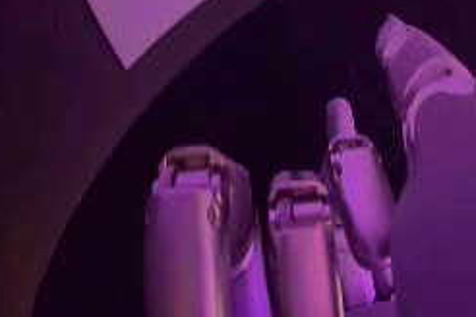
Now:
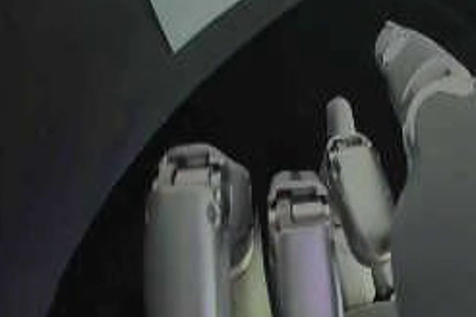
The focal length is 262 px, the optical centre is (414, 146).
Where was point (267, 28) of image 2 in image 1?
[222, 36]
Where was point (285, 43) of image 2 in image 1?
[240, 50]
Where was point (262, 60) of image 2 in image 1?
[217, 69]
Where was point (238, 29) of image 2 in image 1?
[191, 40]
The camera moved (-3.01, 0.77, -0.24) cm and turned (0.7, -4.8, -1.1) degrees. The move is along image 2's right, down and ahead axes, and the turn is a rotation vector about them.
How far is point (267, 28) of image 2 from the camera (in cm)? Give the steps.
Match in image 1: (222, 36)
Lens distortion: too large to triangulate
Depth: about 28.6 cm
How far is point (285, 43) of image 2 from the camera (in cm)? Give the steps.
Match in image 1: (240, 50)
Lens distortion: too large to triangulate
Depth: about 30.4 cm
